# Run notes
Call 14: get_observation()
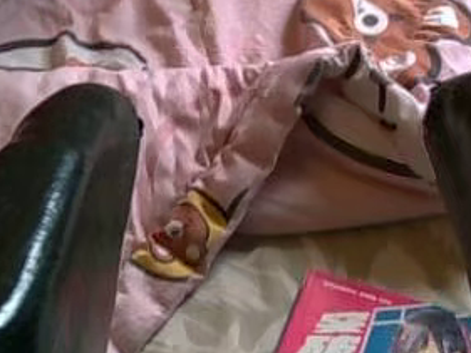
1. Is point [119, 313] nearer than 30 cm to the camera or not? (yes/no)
no
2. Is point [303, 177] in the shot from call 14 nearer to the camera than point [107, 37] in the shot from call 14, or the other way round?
Should be point [303, 177] in the shot from call 14.
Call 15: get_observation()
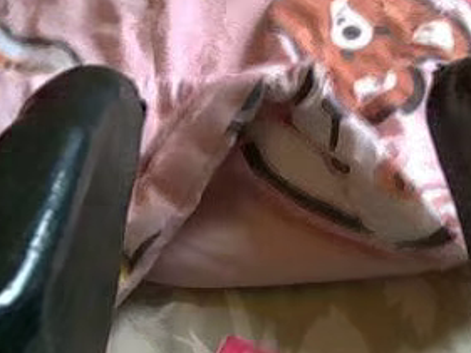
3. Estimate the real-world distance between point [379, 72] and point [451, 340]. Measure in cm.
Close to 23.3 cm.
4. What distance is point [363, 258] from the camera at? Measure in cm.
It's about 40.9 cm away.
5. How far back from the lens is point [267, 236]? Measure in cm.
It's 41.3 cm away.
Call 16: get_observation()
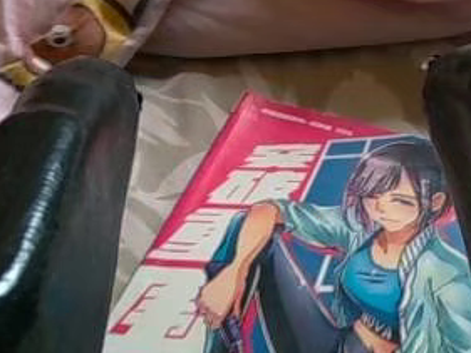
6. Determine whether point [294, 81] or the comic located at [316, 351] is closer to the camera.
I'd say the comic located at [316, 351].
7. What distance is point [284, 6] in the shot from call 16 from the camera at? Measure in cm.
I'd say 36.6 cm.
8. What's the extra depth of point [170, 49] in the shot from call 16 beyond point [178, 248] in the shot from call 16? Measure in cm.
Something like 7.9 cm.
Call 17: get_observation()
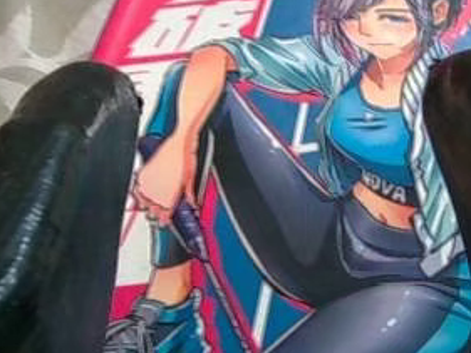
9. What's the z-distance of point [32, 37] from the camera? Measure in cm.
Roughly 22.6 cm.
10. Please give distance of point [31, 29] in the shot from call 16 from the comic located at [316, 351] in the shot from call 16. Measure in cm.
The distance is about 21.7 cm.
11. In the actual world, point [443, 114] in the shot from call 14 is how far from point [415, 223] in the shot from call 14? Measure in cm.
43.0 cm or so.
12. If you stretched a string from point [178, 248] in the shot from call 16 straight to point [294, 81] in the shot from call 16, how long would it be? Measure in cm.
About 12.5 cm.
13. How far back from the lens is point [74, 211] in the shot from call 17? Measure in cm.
It's roughly 6.8 cm from the lens.
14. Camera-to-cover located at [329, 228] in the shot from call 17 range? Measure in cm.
Roughly 18.0 cm from the viewpoint.
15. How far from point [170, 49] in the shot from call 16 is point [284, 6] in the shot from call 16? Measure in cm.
Just about 6.8 cm.
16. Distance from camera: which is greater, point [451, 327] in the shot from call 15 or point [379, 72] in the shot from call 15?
Point [379, 72] in the shot from call 15 is the farther one.
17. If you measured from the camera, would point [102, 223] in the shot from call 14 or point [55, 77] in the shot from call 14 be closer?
It's point [102, 223] in the shot from call 14.
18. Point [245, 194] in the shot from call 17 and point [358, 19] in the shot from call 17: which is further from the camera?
Point [358, 19] in the shot from call 17, it's more distant.
